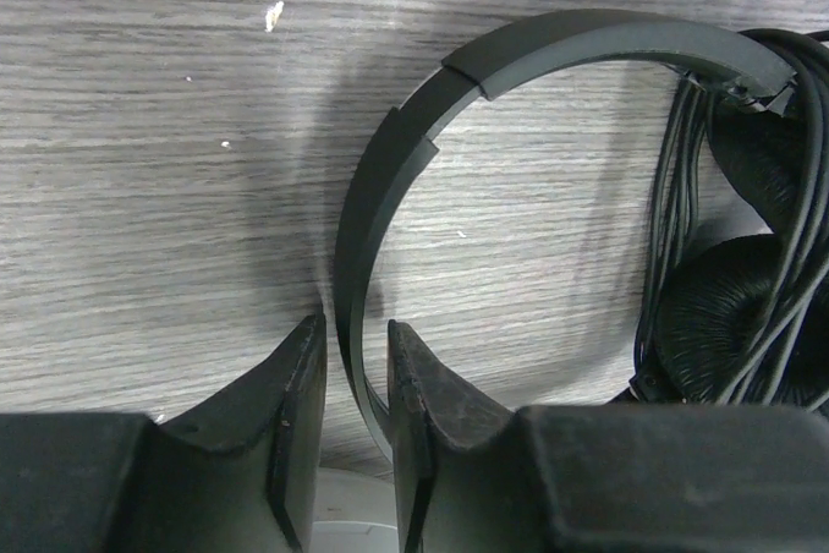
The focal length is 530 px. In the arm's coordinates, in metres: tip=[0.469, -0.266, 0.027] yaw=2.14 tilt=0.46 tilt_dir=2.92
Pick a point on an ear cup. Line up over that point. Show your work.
Ear cup: pixel (718, 286)
Where the gripper would land: (354, 325)
Gap right in the picture ≈ 0.107 m
Gap up in the picture ≈ 0.004 m
Picture right, in the arm's axes = (cos(yaw), sin(yaw)) = (cos(2.14), sin(2.14)) = (-0.539, 0.842)
Picture up, in the arm's axes = (-sin(yaw), cos(yaw)) = (-0.842, -0.539)
Move = gap right * picture right + gap up * picture up = 0.107 * (-0.539, 0.842) + 0.004 * (-0.842, -0.539) = (-0.061, 0.088) m
New position = tip + move = (0.469, -0.266) + (-0.061, 0.088) = (0.408, -0.178) m
Distance to move = sqrt((-0.061)^2 + 0.088^2) = 0.107 m
Already lined up (within 0.02 m)? 0.107 >= 0.02, so no
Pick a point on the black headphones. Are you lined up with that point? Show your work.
Black headphones: pixel (761, 313)
Where the gripper would land: (354, 325)
Gap right in the picture ≈ 0.092 m
Gap up in the picture ≈ 0.014 m
Picture right, in the arm's axes = (cos(yaw), sin(yaw)) = (cos(2.14), sin(2.14)) = (-0.539, 0.842)
Picture up, in the arm's axes = (-sin(yaw), cos(yaw)) = (-0.842, -0.539)
Move = gap right * picture right + gap up * picture up = 0.092 * (-0.539, 0.842) + 0.014 * (-0.842, -0.539) = (-0.061, 0.070) m
New position = tip + move = (0.469, -0.266) + (-0.061, 0.070) = (0.408, -0.196) m
Distance to move = sqrt((-0.061)^2 + 0.070^2) = 0.093 m
Lined up (within 0.02 m)? 0.093 >= 0.02, so no
